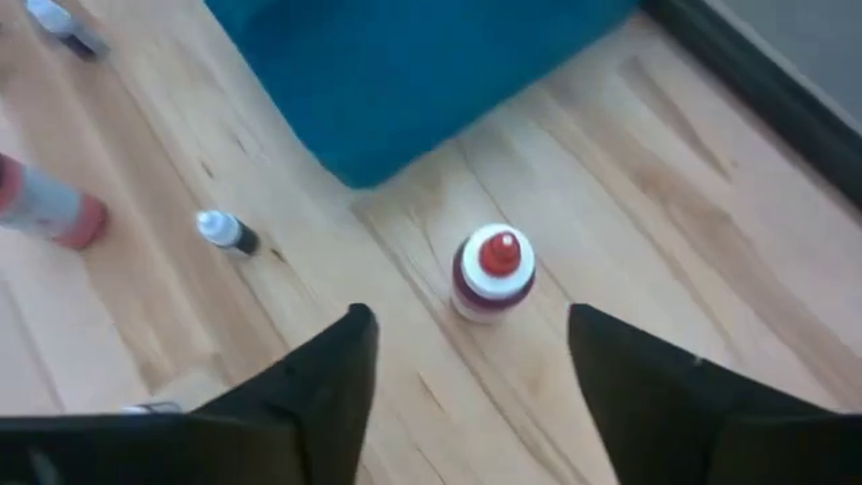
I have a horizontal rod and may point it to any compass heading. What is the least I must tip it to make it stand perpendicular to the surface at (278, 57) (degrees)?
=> about 89°
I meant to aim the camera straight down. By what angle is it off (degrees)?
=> about 16°
